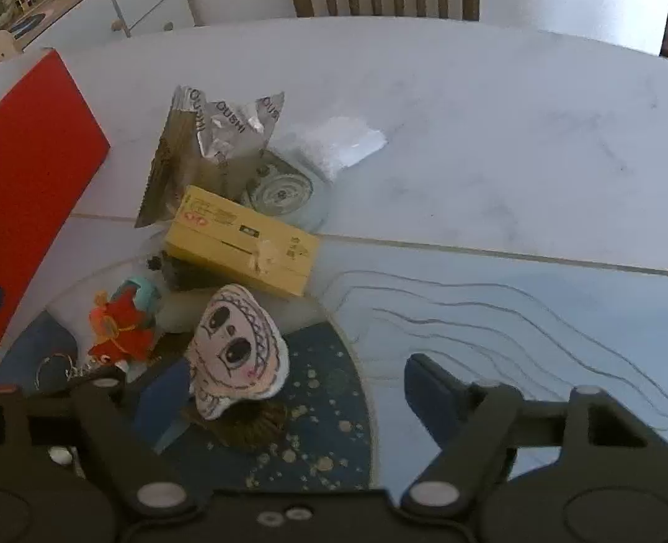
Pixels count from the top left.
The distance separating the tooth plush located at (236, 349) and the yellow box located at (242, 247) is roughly 6 cm.
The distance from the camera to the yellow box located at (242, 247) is 21 cm.
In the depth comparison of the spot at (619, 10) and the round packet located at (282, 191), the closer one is the round packet located at (282, 191).
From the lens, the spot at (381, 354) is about 22 cm away.
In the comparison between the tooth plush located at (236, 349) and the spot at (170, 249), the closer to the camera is the tooth plush located at (236, 349).
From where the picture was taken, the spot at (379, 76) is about 36 cm away.
